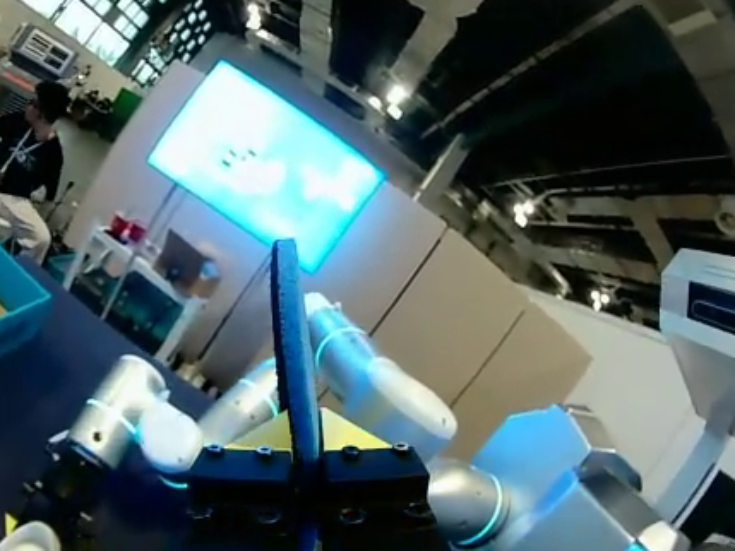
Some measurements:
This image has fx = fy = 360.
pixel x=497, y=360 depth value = 2.33 meters
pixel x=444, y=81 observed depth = 5.39 meters
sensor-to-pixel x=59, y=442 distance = 0.35 meters
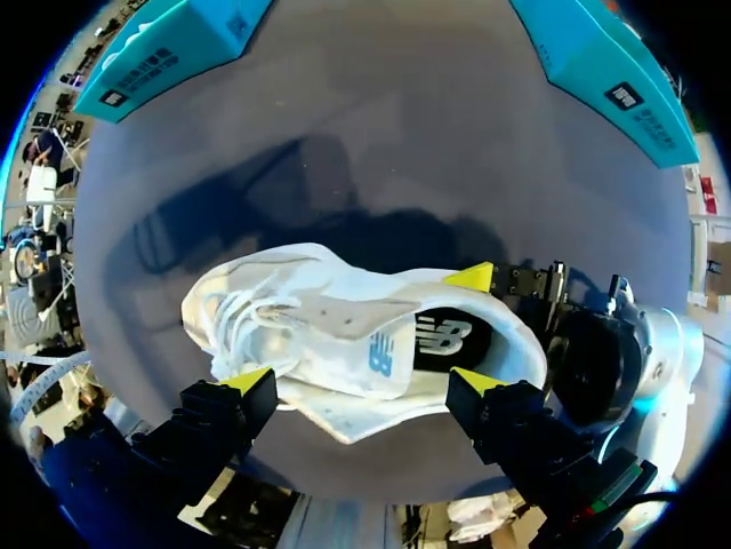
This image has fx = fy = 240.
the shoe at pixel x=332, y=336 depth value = 0.11 meters
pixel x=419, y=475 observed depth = 0.25 meters
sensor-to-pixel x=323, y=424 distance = 0.11 meters
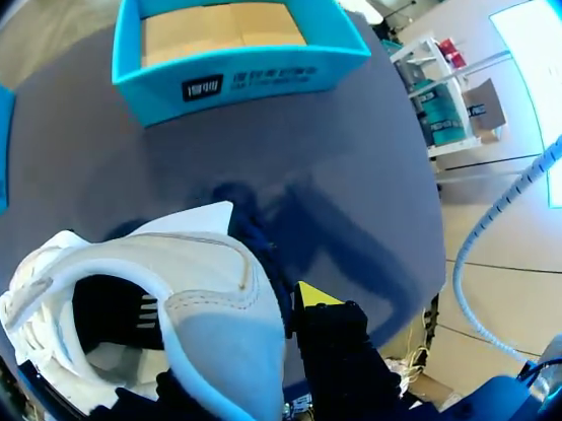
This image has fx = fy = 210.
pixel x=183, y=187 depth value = 0.30 meters
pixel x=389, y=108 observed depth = 0.45 meters
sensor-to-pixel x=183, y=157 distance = 0.30 meters
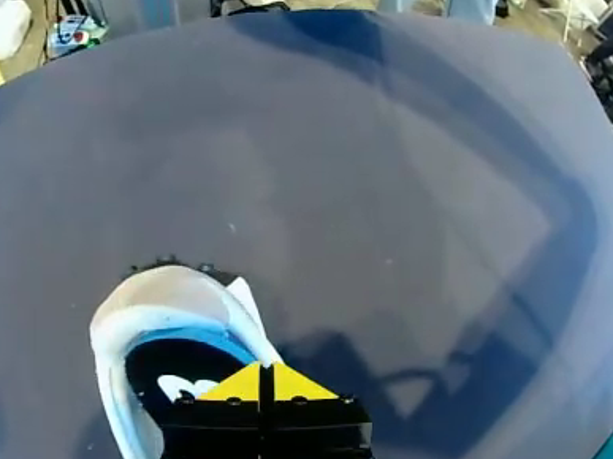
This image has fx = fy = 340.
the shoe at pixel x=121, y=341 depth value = 0.10 meters
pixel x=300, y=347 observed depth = 0.22 meters
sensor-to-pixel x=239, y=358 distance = 0.11 meters
